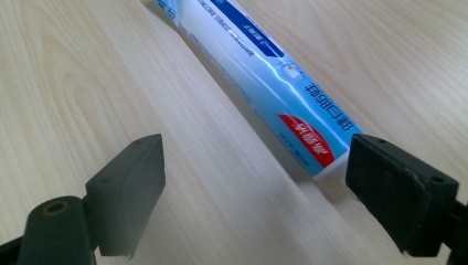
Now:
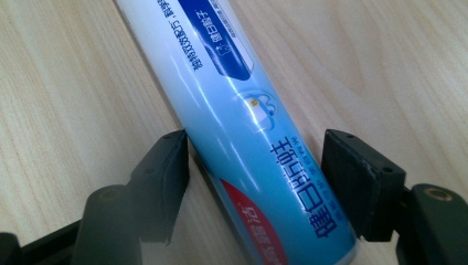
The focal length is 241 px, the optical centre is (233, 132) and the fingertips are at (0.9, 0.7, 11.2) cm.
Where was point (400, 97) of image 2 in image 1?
[374, 74]
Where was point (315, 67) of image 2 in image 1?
[315, 60]
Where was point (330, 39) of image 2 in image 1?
[321, 42]
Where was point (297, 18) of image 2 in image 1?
[298, 32]
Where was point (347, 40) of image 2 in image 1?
[331, 42]
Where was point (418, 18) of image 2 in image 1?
[374, 26]
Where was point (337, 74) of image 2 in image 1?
[329, 63]
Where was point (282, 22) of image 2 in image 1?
[288, 35]
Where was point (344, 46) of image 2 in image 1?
[331, 46]
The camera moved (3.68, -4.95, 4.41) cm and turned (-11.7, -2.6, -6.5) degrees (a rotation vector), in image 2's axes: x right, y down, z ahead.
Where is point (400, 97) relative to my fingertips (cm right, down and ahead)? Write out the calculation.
Same point in image 1: (374, 74)
Lens distortion: small
With the camera's turn undone = (374, 74) rotated by (11.7, 2.6, 6.5) degrees = (409, 35)
Disparity in y = 35 - 97 = -62 px
Pixels from centre = 35 - 132 = -97 px
Depth = (focal length * move down - pixels from centre * move ahead) / disparity = (241 * (-4.95) - (-97) * 4.41) / (-62) = (-1192.95 - (-427.77)) / (-62) = -765.18 / (-62) = 12.3 cm
Right of the camera = (x - centre x) * depth / focal length = (400 - 233) * 12.3 / 241 = 8.5 cm
Down from the camera = (y - centre y) * depth / focal length = (97 - 132) * 12.3 / 241 = -1.8 cm
Offset = (right, down, depth) - fingertips = (8.5, -1.8, 12.3) - (0.9, 0.7, 11.2) = (7.6, -2.5, 1.1) cm
If I closed now, would that point be between the fingertips? no
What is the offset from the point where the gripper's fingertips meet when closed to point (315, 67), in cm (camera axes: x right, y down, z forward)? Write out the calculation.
Same point in image 1: (315, 60)
Lens distortion: small
With the camera's turn undone = (315, 60) rotated by (11.7, 2.6, 6.5) degrees = (346, 12)
Disparity in y = 12 - 67 = -55 px
Pixels from centre = 12 - 132 = -120 px
Depth = (focal length * move down - pixels from centre * move ahead) / disparity = (241 * (-4.95) - (-120) * 4.41) / (-55) = (-1192.95 - (-529.2)) / (-55) = -663.75 / (-55) = 12.1 cm
Right of the camera = (x - centre x) * depth / focal length = (315 - 233) * 12.1 / 241 = 4.1 cm
Down from the camera = (y - centre y) * depth / focal length = (67 - 132) * 12.1 / 241 = -3.3 cm
Offset = (right, down, depth) - fingertips = (4.1, -3.3, 12.1) - (0.9, 0.7, 11.2) = (3.2, -4.0, 0.9) cm
If I closed now, would that point be between the fingertips? no
